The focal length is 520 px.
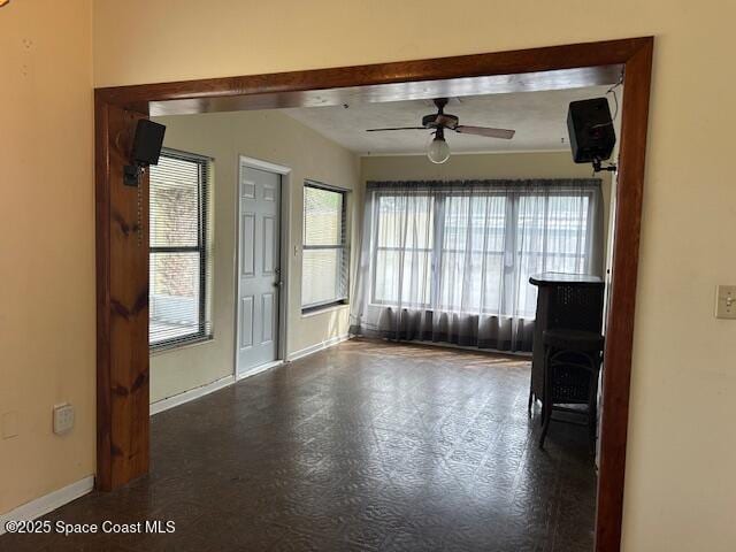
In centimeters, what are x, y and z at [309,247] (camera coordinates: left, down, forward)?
(69, -34, 625)

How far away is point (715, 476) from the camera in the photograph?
5.87 feet

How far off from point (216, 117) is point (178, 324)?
5.75 feet

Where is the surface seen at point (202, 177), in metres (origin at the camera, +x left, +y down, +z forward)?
(1.38, -0.82, 4.39)

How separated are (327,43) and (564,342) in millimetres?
2441

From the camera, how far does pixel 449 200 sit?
673 centimetres

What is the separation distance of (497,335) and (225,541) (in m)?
4.80

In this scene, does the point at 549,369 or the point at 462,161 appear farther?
the point at 462,161

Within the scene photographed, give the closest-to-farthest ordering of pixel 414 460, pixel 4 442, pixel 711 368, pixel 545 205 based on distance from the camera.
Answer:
pixel 711 368 → pixel 4 442 → pixel 414 460 → pixel 545 205

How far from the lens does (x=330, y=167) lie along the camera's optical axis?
6430 millimetres

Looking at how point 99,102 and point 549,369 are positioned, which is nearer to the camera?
point 99,102

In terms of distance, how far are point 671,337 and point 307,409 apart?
9.77 feet

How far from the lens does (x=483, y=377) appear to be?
17.7ft

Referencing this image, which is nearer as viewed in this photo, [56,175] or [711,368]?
[711,368]

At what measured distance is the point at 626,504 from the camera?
188cm

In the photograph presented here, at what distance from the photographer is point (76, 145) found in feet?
8.41

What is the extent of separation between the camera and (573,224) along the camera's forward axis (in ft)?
20.2

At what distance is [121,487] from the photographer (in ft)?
9.24

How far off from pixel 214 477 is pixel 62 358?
105cm

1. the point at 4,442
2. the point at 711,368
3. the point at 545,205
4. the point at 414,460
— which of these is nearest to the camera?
the point at 711,368

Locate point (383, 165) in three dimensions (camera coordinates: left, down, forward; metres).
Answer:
(-0.21, -1.50, 7.11)

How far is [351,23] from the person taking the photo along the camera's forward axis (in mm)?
2145

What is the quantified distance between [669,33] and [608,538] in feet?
5.83
